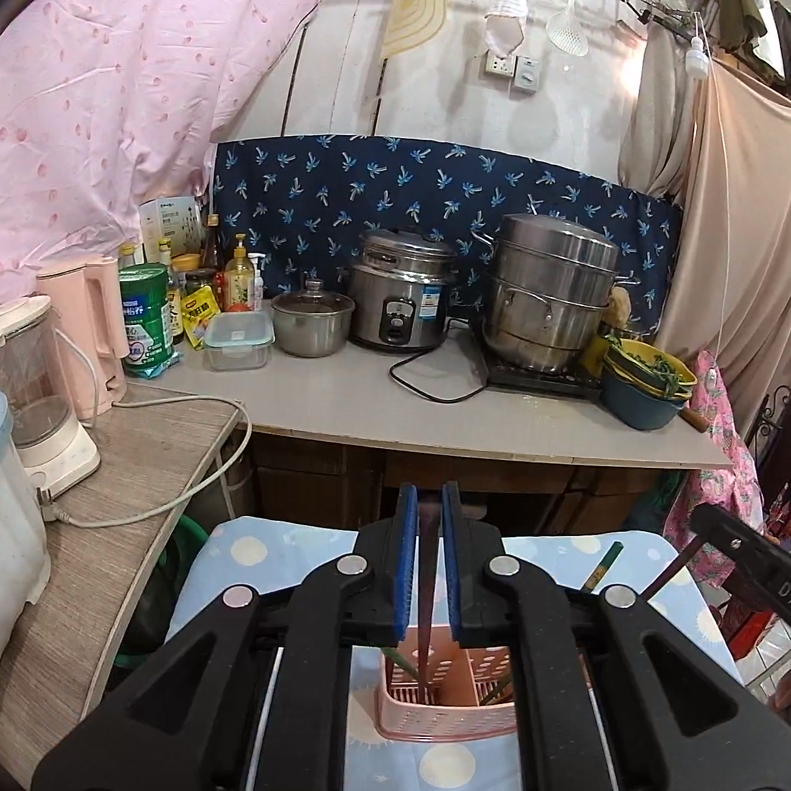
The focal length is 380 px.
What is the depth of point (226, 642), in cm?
4.9
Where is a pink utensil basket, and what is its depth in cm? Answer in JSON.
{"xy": [460, 676], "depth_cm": 23.4}
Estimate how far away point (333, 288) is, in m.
1.073
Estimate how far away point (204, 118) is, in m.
0.628
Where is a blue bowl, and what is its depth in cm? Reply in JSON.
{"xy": [646, 413], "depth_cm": 71.7}
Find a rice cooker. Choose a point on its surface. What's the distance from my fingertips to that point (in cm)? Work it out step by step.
Where the fingertips would meet: at (428, 492), depth ≈ 13.1 cm
Rice cooker: at (403, 273), depth ≈ 76.9 cm
Forward = object depth − fingertip depth = 76.9 − 13.1 = 63.8 cm
Right of the fingertips ≈ -5.6 cm
Down from the fingertips ≈ -29.3 cm
Straight-line distance = √(forward² + right² + down²) = √(63.8² + (-5.6)² + (-29.3)²) = 70.4 cm
